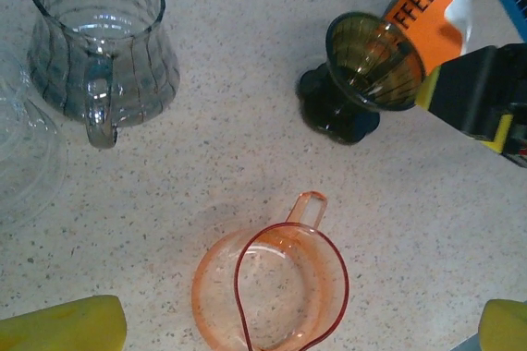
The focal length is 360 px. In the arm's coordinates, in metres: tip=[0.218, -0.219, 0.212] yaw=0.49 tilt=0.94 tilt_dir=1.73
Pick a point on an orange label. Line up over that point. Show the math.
Orange label: at (418, 15)
Where the gripper would land: (190, 329)
Error right in the picture ~ 0.198 m
Error up in the picture ~ 0.326 m
Picture right, in the arm's axes = (cos(yaw), sin(yaw)) = (cos(0.49), sin(0.49)) = (0.882, 0.471)
Picture up, in the arm's axes = (-sin(yaw), cos(yaw)) = (-0.471, 0.882)
Move = error right * picture right + error up * picture up = 0.198 * (0.882, 0.471) + 0.326 * (-0.471, 0.882) = (0.021, 0.381) m
Goal = tip + move = (0.218, -0.219) + (0.021, 0.381) = (0.239, 0.162) m
Length of the move = sqrt(0.021**2 + 0.381**2) = 0.382 m
Lined up before moving (within 0.02 m)? 0.382 >= 0.02, so no
